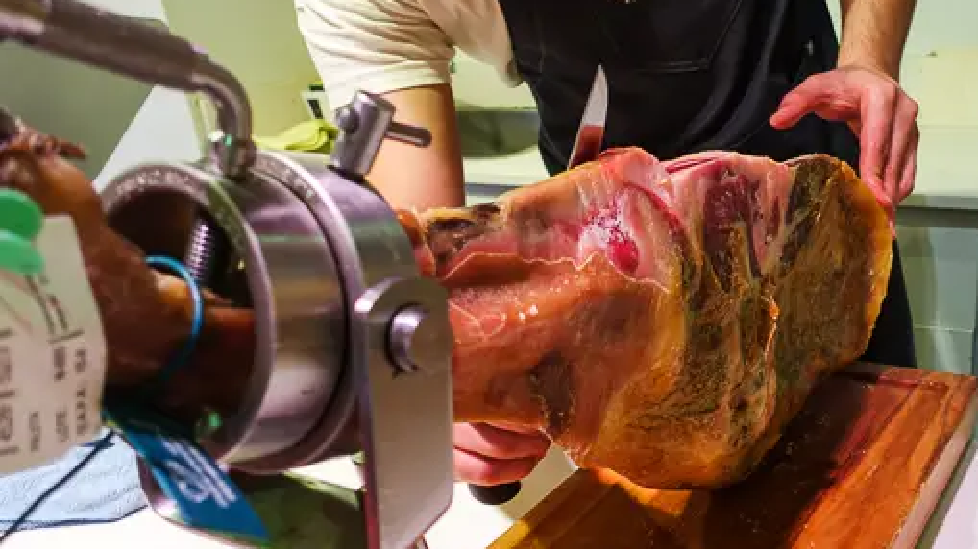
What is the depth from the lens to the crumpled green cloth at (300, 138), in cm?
205.3
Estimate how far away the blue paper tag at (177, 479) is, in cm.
39.9
